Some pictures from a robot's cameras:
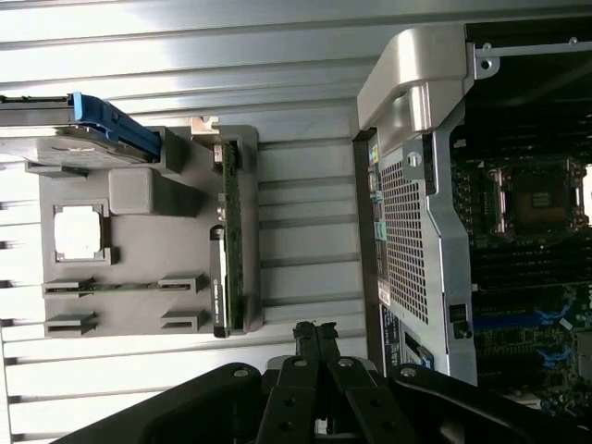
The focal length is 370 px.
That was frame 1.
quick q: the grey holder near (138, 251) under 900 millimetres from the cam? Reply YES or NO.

YES

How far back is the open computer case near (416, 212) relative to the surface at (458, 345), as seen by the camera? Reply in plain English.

Something like 31 millimetres.

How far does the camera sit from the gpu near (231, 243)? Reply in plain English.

The gpu near (231, 243) sits about 302 millimetres away.

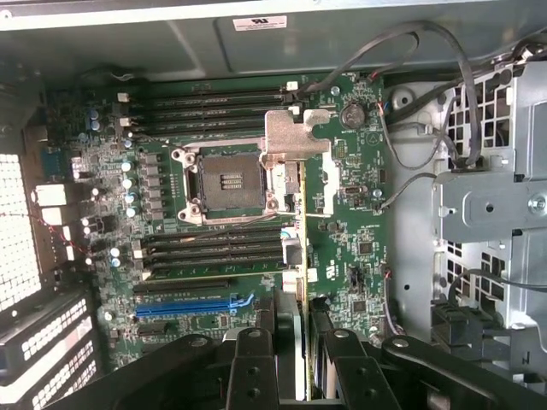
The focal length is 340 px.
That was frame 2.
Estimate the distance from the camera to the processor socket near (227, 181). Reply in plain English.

307 millimetres.

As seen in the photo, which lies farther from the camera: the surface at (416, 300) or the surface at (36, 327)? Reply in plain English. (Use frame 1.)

The surface at (36, 327) is further away.

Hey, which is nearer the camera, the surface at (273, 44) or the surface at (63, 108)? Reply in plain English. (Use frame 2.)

The surface at (273, 44) is closer.

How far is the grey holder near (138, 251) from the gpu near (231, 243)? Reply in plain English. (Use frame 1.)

It comes to 122 millimetres.

